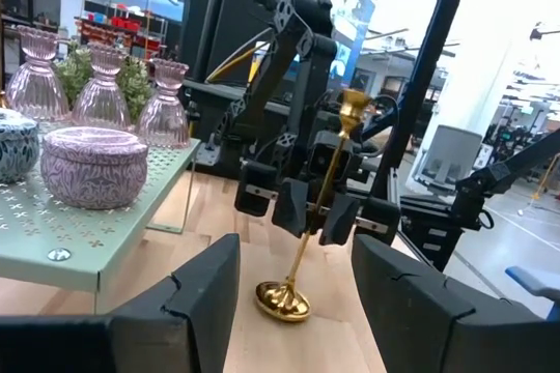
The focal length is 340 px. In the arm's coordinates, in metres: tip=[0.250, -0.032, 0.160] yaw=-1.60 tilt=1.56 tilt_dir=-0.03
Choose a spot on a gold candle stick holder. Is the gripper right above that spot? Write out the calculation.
Gold candle stick holder: pixel (286, 302)
Spot straight below the gripper: (263, 358)
Offset right in the image ≈ 0.059 m
Offset up in the image ≈ 0.226 m
Image right, in the arm's axes = (cos(yaw), sin(yaw)) = (cos(-1.60), sin(-1.60)) = (-0.029, -1.000)
Image up, in the arm's axes = (-sin(yaw), cos(yaw)) = (1.000, -0.029)
Move = offset right * image right + offset up * image up = 0.059 * (-0.029, -1.000) + 0.226 * (1.000, -0.029) = (0.224, -0.066) m
Goal = tip + move = (0.250, -0.032) + (0.224, -0.066) = (0.474, -0.098) m
Distance to move = sqrt(0.224^2 + (-0.066)^2) = 0.234 m
Lined up (within 0.02 m)? 0.234 >= 0.02, so no
